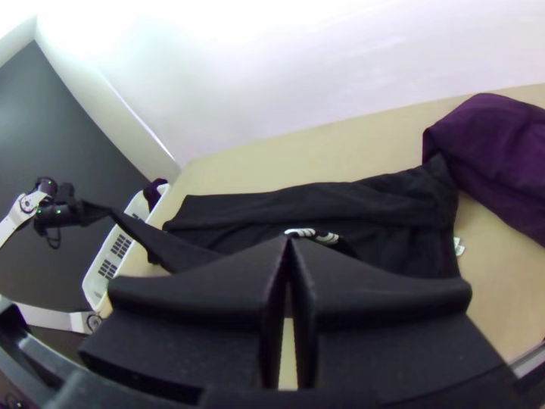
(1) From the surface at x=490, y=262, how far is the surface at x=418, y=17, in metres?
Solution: 0.506 metres.
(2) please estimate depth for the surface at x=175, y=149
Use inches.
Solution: 48.9 inches.
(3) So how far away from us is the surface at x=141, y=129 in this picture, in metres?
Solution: 1.224 metres.
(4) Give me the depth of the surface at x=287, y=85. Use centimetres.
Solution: 68.5 centimetres.
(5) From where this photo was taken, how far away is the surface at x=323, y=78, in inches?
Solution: 24.5 inches.
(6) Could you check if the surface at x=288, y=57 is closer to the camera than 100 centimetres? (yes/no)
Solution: Yes.
